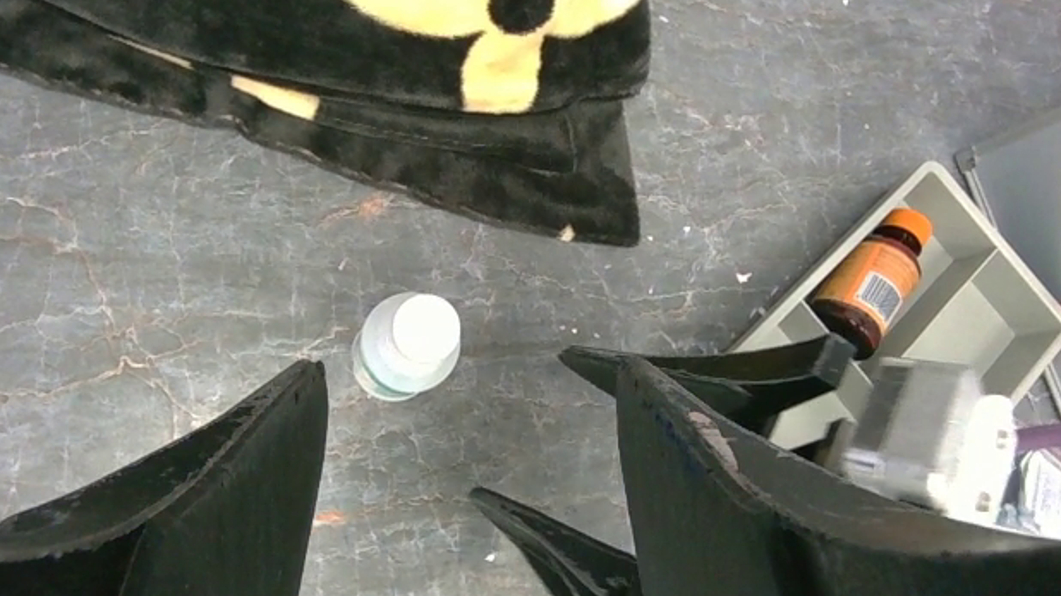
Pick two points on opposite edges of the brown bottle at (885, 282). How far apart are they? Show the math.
Actual size ≈ 4.1 cm
Endpoints: (853, 250), (904, 301)
Size in the image = √((904 - 853)² + (301 - 250)²) = 72 px
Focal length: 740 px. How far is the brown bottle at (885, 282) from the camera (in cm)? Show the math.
Depth = focal length × actual size / size in the image = 740 × 4.1 / 72 = 42.1 cm
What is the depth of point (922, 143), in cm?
51.7
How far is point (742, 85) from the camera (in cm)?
49.3
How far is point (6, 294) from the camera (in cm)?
36.6
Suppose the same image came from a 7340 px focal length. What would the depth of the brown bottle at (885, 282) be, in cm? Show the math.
Depth = focal length × actual size / size in the image = 7340 × 4.1 / 72 = 418.0 cm
